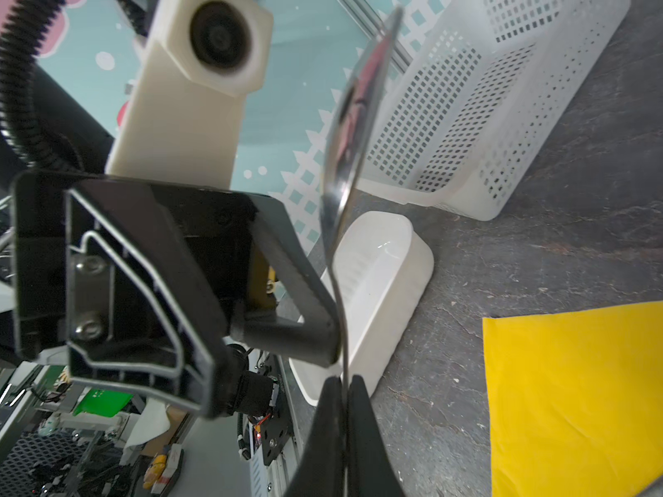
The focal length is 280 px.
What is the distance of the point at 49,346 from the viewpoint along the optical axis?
0.111 m

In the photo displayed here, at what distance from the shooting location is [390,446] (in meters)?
0.300

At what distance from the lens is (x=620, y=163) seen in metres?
0.234

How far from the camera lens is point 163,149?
12.0cm

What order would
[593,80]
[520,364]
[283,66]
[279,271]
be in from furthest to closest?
[283,66], [593,80], [520,364], [279,271]

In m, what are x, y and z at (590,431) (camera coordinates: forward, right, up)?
(0.182, 0.174, -0.115)

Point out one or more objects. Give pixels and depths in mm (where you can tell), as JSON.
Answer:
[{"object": "yellow paper napkin", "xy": [600, 387], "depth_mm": 186}, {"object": "spoon", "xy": [350, 129]}]

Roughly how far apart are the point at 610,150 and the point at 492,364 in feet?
0.716

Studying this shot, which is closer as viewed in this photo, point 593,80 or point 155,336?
point 155,336

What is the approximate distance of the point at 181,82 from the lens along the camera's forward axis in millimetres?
108

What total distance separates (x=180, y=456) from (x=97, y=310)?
2.829ft

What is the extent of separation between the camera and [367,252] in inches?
18.39

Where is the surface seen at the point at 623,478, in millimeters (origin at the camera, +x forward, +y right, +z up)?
(163, 175, -129)

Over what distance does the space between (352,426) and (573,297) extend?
0.807 feet

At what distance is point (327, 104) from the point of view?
72.3 cm

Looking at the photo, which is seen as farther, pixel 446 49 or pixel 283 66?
pixel 283 66

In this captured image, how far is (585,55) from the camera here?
27.8 centimetres

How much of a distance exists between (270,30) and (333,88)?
0.689m
